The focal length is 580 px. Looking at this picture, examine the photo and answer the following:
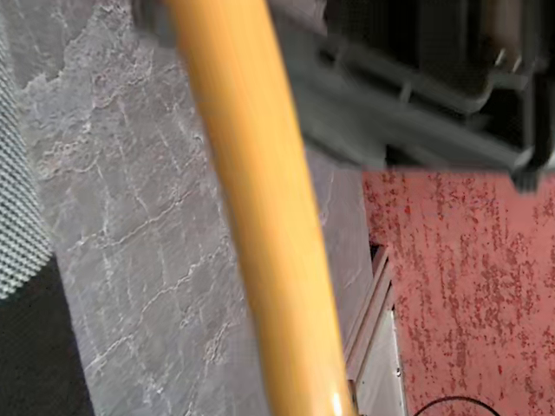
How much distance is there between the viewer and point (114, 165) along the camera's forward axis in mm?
229

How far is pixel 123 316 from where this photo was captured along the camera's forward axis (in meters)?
0.234

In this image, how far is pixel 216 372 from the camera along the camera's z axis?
300 millimetres

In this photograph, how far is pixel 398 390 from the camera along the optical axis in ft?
2.278

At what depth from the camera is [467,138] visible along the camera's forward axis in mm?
122

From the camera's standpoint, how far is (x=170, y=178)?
0.264m

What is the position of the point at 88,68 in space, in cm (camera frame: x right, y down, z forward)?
(-6.7, -4.8, 21.7)

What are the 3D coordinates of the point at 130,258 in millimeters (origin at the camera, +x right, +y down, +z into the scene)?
(-56, 18, 237)

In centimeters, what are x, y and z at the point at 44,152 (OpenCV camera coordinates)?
(-7.4, -1.8, 19.7)

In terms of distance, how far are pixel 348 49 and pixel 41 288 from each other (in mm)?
100

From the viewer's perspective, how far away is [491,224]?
0.624 m

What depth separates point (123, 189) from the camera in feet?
0.771

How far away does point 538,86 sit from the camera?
12.3 centimetres
